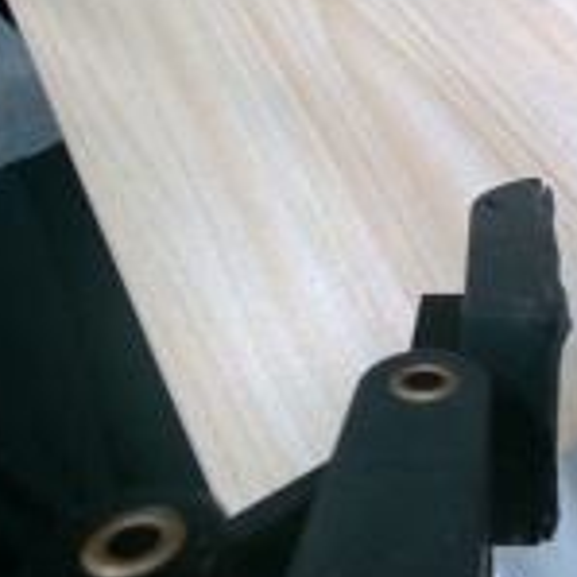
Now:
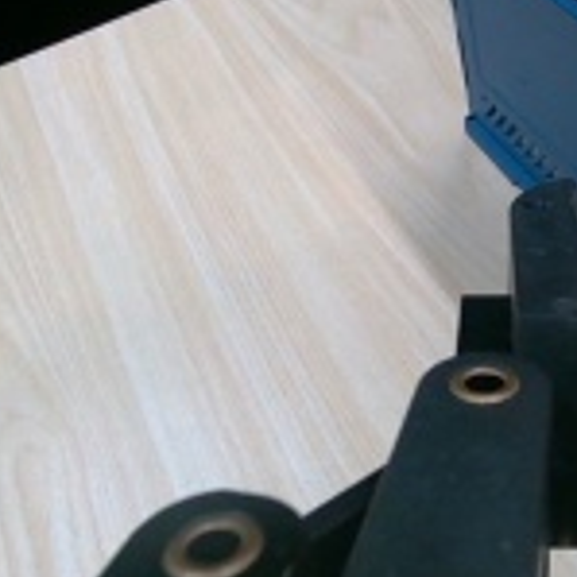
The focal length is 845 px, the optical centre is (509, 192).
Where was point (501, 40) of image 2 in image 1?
out of view
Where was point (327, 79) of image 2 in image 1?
out of view
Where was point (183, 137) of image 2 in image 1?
out of view
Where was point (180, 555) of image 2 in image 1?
on the gripper
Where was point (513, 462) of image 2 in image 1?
on the gripper
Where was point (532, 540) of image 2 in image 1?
on the gripper
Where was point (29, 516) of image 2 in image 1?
out of view
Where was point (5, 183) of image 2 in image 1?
out of view
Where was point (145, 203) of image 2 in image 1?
out of view
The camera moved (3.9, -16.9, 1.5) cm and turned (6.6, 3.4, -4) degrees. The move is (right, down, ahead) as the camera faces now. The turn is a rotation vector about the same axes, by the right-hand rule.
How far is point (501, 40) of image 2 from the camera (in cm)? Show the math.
Same point in image 1: out of view, so can't triangulate
Depth by eye ≈ 26.4 cm
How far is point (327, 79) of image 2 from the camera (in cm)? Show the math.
Same point in image 1: out of view, so can't triangulate
Depth by eye ≈ 35.4 cm
